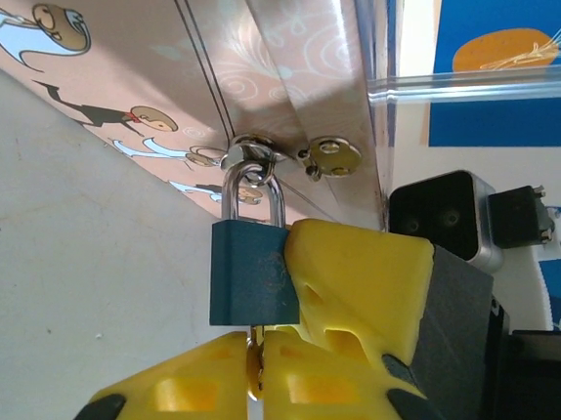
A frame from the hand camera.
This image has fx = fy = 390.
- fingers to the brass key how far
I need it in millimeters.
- Approx. 8 mm.
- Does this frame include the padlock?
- Yes.
